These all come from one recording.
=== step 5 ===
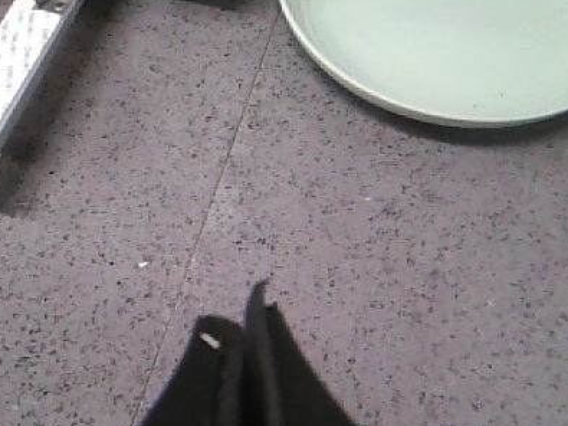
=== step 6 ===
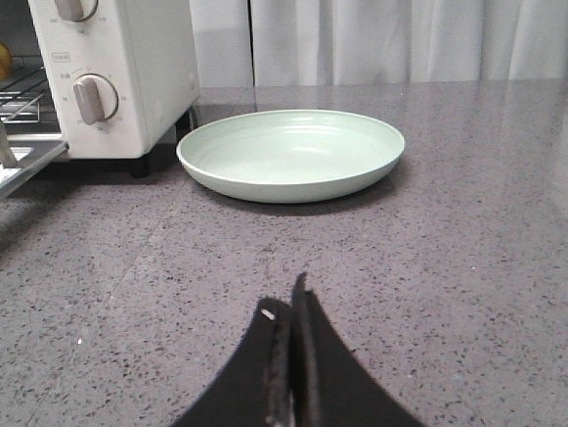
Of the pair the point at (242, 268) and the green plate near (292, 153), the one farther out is the green plate near (292, 153).
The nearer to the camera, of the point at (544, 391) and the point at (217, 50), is the point at (544, 391).
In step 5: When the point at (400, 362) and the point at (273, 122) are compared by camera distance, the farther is the point at (273, 122).
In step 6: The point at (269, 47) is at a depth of 72 centimeters.
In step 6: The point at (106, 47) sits 36 centimeters from the camera.
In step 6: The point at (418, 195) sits 38 centimeters from the camera.
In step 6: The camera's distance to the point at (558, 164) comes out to 42 centimeters.
